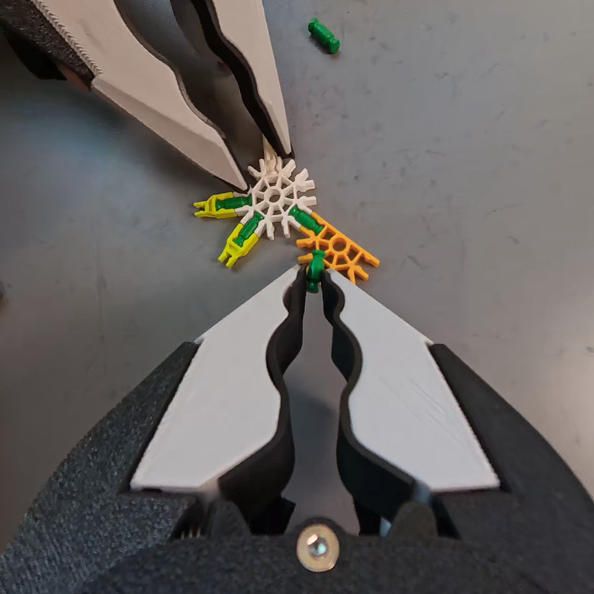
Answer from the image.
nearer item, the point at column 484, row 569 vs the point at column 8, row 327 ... The point at column 484, row 569.
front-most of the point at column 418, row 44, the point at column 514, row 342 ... The point at column 514, row 342.
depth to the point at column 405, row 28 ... 18.1 centimeters.
